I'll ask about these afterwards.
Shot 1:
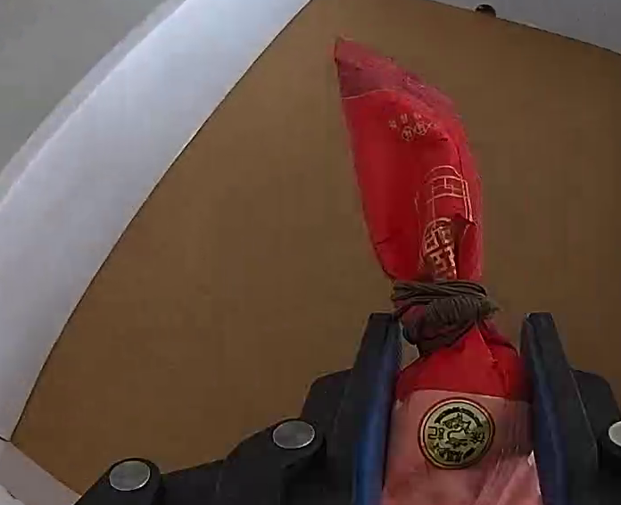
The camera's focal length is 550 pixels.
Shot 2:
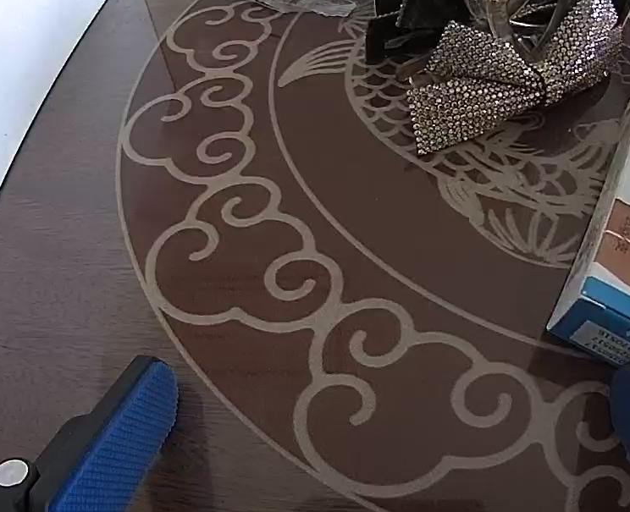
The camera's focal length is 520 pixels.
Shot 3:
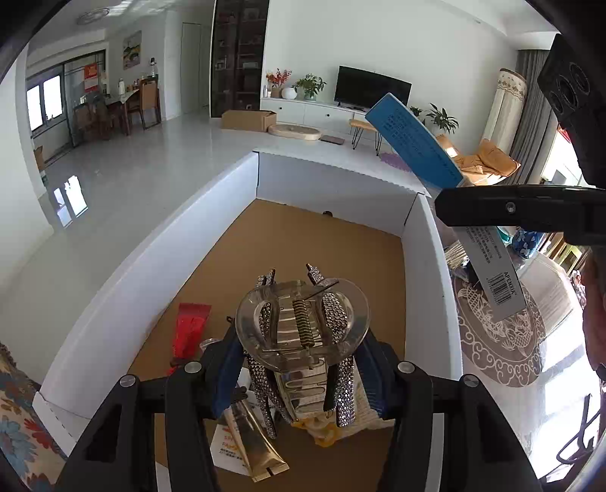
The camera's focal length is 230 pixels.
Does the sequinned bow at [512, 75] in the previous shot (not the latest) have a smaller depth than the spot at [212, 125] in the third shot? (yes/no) yes
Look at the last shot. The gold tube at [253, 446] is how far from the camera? around 151 mm
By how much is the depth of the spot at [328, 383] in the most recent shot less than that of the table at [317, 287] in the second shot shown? 45 mm
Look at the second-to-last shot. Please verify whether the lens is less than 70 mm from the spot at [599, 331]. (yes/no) no
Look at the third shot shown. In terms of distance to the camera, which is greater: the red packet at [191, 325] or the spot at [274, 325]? the red packet at [191, 325]
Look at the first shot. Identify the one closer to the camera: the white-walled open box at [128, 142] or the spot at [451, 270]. the spot at [451, 270]
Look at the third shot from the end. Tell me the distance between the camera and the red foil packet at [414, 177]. around 121 mm
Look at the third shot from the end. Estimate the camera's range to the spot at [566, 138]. around 341 mm
